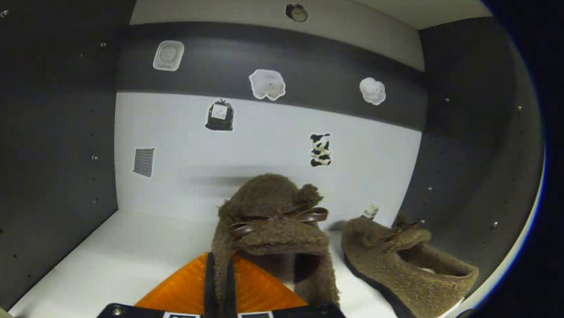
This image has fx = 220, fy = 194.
camera range to the spot at [253, 268] = 5 inches
proximity winner the spot at [106, 10] vs the spot at [67, 65] = the spot at [67, 65]
depth of the spot at [159, 43] = 8 inches
measured depth of the spot at [377, 32] = 10 inches
the spot at [159, 43] → the spot at [253, 268] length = 12 inches
distance from camera to the spot at [274, 293] = 3 inches
the spot at [274, 142] to the spot at [377, 32] straight line = 10 inches
camera range to the spot at [274, 142] = 11 inches
